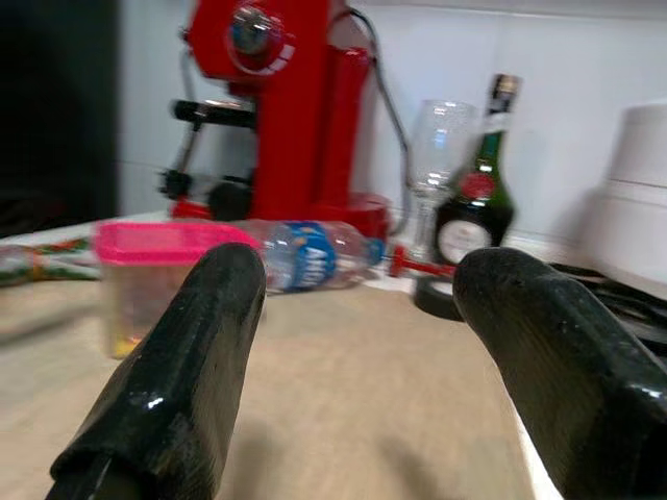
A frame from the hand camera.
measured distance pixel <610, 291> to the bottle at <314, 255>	0.330 metres
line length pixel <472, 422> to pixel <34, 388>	0.234 metres
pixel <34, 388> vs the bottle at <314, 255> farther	The bottle at <314, 255>
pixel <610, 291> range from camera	0.455 metres
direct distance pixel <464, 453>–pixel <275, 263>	0.214 metres
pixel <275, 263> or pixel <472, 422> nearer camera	Pixel <472, 422>
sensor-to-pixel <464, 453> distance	0.209 metres
